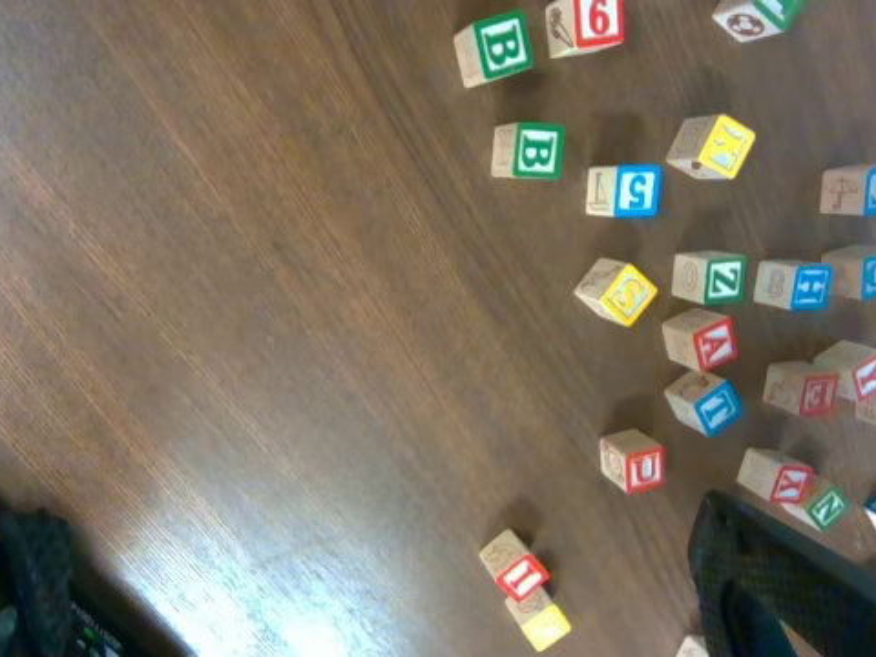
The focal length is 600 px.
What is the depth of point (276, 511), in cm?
39.1
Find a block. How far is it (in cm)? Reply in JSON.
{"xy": [862, 192], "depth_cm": 39.2}
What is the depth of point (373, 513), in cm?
40.6
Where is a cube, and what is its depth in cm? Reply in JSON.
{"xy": [716, 139], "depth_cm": 35.9}
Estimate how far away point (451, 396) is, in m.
0.397
